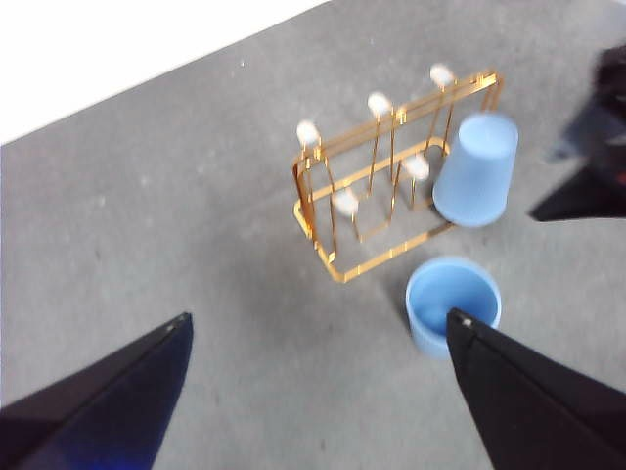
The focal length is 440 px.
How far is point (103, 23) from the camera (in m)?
0.635
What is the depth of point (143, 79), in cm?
73.4
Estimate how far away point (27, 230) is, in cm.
62.4
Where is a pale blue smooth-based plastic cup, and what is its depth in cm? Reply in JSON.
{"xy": [446, 283], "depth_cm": 45.0}
